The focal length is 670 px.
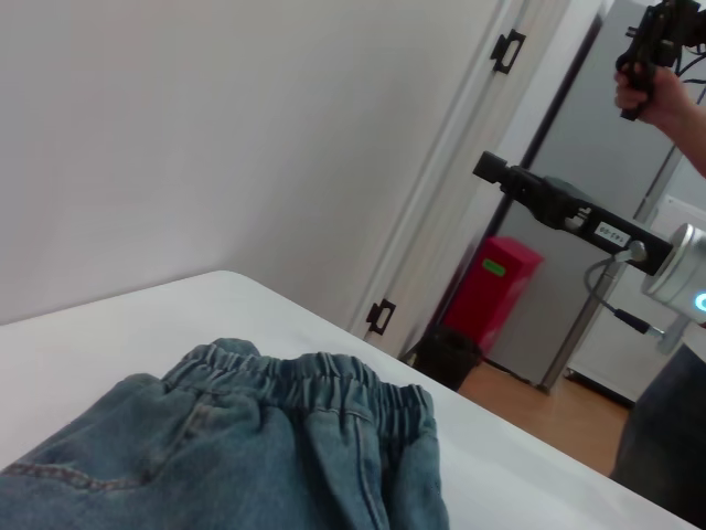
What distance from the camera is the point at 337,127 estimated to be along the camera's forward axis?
81.7cm

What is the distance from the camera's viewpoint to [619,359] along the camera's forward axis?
126.19 inches

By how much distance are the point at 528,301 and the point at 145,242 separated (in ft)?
8.98

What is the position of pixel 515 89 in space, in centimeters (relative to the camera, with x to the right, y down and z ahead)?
(48.4, -51.0, 193.5)

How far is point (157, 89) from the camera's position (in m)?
0.48

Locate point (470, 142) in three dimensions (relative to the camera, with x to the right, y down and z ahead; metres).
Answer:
(0.373, -0.377, 2.028)

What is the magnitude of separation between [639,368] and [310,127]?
2.90 m

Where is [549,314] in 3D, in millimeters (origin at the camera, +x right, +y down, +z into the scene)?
(935, 212, 3105)

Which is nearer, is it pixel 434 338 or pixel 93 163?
pixel 93 163

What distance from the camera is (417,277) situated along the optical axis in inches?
90.23

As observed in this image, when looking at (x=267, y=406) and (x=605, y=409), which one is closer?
(x=267, y=406)

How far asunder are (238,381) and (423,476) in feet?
0.38

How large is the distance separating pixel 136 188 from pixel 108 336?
113 mm

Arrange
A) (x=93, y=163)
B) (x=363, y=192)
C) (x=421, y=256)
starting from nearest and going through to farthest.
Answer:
(x=93, y=163) → (x=363, y=192) → (x=421, y=256)

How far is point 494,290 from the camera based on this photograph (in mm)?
2811

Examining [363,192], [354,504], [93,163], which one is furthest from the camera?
[363,192]

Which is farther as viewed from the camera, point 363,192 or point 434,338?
point 434,338

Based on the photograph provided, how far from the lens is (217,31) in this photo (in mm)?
508

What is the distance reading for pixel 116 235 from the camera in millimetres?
523

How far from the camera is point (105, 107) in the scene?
44.2cm

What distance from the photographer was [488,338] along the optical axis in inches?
116.96

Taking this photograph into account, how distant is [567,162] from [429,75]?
1832mm

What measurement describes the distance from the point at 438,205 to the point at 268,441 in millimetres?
1908
